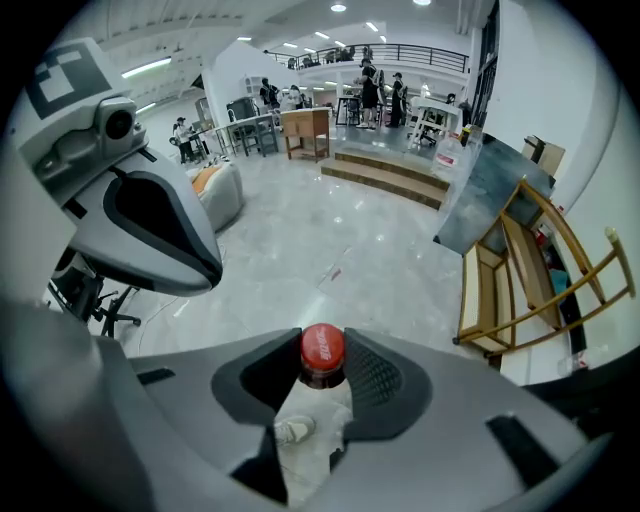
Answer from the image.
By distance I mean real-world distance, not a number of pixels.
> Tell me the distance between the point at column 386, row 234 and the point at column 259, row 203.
124.0 cm
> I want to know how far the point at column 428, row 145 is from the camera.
221.6 cm
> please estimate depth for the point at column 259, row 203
143.3 cm
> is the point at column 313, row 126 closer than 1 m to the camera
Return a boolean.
False
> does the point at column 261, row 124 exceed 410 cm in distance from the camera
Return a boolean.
False
